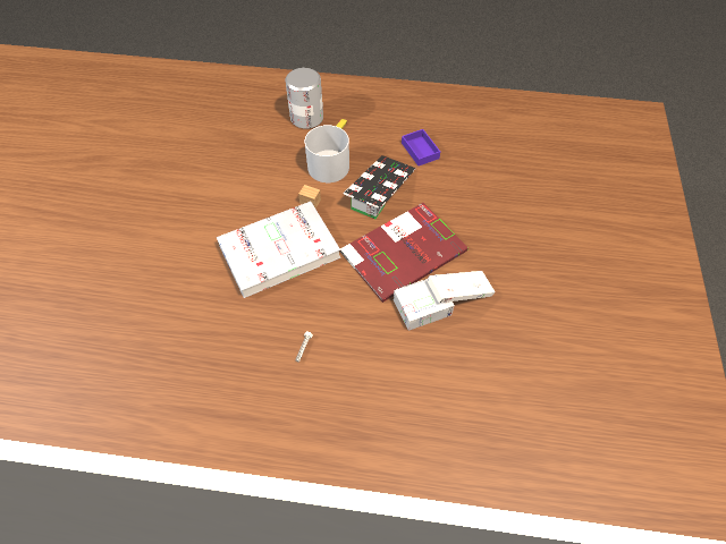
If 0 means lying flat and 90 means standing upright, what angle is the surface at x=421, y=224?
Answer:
About 0 deg
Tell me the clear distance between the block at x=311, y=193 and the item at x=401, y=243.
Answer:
About 11.6 cm
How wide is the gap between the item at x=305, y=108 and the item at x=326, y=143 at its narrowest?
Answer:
About 7.9 cm
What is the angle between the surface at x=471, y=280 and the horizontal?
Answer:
About 22 deg
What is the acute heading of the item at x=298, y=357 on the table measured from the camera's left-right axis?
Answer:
About 72 deg
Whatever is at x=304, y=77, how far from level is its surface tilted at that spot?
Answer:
About 0 deg
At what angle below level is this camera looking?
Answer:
About 56 deg
